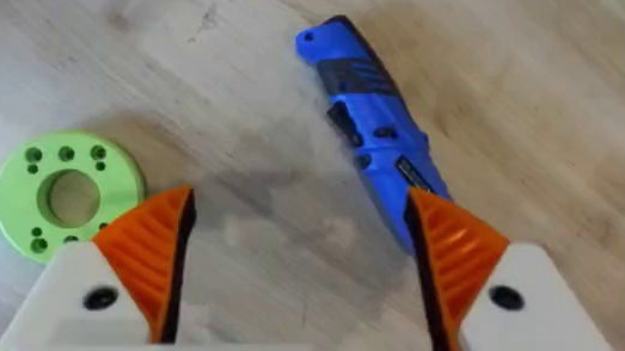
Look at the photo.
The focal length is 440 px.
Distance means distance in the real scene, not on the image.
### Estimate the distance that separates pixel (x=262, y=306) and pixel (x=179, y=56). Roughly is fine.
Somewhere around 7 inches.

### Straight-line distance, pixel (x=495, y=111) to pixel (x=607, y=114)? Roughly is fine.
4 inches

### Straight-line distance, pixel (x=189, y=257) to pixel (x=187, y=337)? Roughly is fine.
Straight line: 2 inches.

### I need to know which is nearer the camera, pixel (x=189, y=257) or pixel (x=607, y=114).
Looks like pixel (x=189, y=257).

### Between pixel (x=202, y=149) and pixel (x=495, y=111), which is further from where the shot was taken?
Pixel (x=495, y=111) is farther.

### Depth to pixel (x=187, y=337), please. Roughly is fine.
12 inches, roughly.

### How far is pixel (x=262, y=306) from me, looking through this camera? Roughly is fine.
About 12 inches from the camera.

